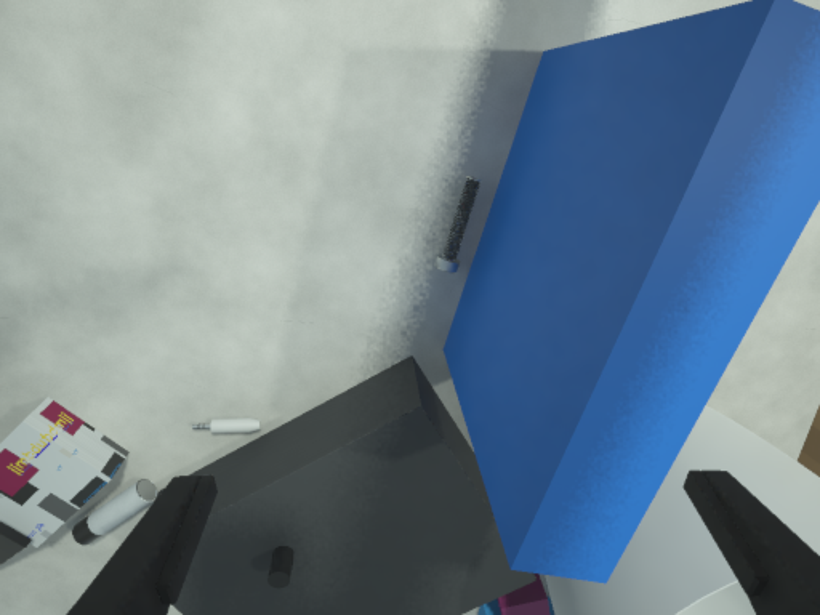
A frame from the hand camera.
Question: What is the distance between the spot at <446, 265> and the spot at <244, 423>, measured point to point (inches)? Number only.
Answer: 7

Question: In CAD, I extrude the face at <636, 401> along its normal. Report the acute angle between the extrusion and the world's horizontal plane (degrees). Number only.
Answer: 90

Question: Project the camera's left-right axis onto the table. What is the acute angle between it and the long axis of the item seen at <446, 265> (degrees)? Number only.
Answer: 74

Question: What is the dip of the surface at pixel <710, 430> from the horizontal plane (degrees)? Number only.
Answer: 83

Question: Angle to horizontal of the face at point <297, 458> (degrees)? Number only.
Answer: 90

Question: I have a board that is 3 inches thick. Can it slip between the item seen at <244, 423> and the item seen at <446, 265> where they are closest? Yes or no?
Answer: Yes

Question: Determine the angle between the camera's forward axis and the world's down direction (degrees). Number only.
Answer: 23

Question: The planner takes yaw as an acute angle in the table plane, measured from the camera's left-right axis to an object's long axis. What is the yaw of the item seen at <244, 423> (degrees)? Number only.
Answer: 1

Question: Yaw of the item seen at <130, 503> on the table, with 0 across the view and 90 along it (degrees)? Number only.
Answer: 35

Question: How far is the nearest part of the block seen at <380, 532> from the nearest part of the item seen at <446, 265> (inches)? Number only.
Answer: 3

